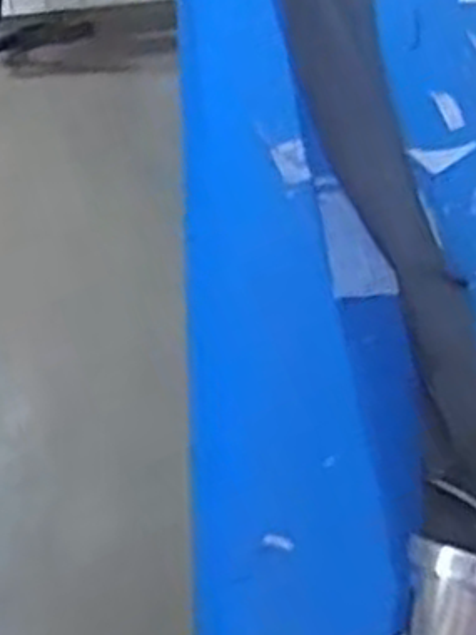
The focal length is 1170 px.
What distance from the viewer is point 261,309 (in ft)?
2.088

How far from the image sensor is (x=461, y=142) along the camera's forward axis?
2.242 feet

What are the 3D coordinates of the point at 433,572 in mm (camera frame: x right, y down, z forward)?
(84, 109, 542)

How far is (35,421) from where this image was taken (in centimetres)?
138.9

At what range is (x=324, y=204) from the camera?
2.138ft

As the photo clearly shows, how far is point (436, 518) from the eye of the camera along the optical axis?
21.51 inches

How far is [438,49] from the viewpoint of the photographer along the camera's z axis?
0.708 meters

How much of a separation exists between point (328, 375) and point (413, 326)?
0.061 m

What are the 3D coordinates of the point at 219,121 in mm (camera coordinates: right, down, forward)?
(-10, -115, 680)

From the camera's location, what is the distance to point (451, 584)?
53.6 cm

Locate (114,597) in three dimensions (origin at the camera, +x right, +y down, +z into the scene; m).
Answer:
(-0.135, 0.296, 1.298)

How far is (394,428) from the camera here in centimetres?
59.6

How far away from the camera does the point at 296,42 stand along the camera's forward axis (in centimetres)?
68.6

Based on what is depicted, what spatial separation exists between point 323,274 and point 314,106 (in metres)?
0.099

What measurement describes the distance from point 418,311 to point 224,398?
4.42 inches
